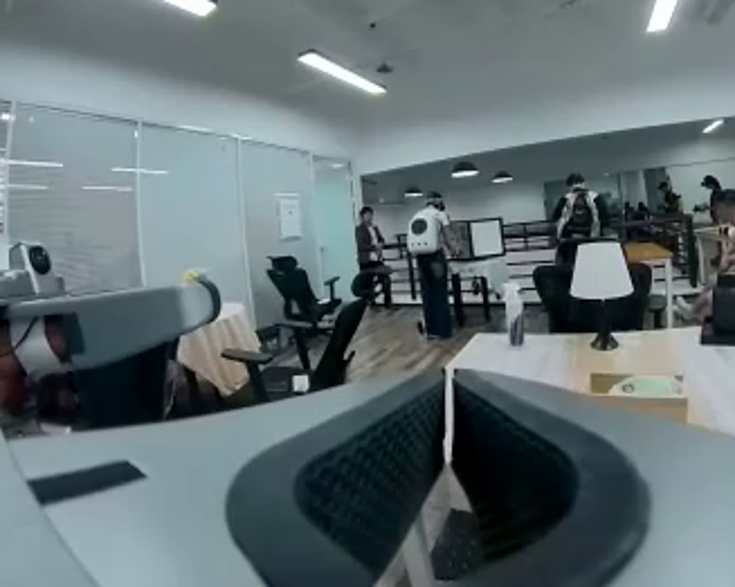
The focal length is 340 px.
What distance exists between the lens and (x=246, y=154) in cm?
357.1

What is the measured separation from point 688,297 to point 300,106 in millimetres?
5456

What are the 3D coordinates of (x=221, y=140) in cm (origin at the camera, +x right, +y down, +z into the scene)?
(-159.4, -150.0, 331.8)

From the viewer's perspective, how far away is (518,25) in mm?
2975

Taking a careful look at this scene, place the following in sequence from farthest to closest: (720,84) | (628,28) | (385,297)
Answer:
(385,297)
(628,28)
(720,84)

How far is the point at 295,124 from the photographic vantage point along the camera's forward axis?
13.557ft

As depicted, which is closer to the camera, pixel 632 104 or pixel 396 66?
pixel 632 104

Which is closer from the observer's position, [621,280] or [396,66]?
[621,280]

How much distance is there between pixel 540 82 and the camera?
323.3 cm

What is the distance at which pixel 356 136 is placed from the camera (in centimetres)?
499.5

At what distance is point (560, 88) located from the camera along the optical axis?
10.235 ft

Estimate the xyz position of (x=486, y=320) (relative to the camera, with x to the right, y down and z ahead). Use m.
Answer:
(1.391, 0.360, 3.936)

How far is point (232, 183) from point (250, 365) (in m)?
2.528

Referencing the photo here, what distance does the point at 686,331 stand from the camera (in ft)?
2.940

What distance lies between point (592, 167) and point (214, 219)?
18.111 feet

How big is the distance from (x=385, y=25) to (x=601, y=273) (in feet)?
12.701

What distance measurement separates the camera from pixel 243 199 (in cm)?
359.8

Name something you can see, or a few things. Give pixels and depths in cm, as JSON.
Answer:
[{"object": "tissue holder", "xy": [639, 390], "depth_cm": 59.9}]
